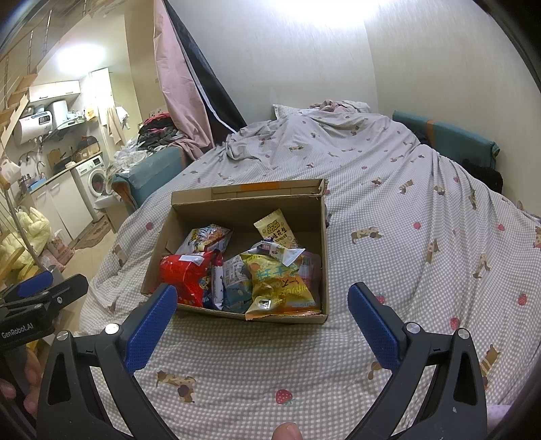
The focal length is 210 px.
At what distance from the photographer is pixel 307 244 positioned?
0.373 meters

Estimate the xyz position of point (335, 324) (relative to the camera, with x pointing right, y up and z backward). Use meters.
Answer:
(0.109, -0.146, -0.270)

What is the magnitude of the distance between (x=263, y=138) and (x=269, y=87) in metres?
0.594

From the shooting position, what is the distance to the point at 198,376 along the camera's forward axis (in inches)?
9.08

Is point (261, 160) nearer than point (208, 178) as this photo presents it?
No

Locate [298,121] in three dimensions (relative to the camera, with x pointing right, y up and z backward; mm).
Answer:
(221, 631, -1151)

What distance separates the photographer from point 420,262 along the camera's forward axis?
302 millimetres

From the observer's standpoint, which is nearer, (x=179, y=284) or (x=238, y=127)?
(x=179, y=284)

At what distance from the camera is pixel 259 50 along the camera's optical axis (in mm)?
1206

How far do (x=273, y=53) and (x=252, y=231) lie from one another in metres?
1.581

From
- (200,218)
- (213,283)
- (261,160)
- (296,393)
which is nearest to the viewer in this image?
(296,393)

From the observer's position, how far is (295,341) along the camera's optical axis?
0.855 ft

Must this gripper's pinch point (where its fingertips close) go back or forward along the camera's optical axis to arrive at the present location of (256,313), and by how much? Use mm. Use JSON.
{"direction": "forward", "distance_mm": 102}

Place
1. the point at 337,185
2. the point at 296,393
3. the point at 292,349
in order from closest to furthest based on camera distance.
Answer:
the point at 296,393 → the point at 292,349 → the point at 337,185

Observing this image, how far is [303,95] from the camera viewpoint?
1400 millimetres

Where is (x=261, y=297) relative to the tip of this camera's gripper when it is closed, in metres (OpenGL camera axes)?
(-0.002, -0.052, -0.116)

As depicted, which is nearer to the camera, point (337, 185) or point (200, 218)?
point (200, 218)

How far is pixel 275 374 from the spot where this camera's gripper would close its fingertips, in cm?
18.8

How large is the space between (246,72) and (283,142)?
0.817 meters

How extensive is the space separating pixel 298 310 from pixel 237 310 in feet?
0.347

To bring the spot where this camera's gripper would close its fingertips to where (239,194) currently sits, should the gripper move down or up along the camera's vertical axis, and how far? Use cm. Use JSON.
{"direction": "up", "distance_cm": 11.4}

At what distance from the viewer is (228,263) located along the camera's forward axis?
0.313m

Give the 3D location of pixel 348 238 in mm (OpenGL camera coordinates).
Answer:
(187, -28, -424)

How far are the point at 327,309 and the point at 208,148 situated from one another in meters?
1.154

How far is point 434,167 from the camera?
478 millimetres

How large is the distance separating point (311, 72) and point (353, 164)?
1.157 metres

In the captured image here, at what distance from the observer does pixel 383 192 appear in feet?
1.666
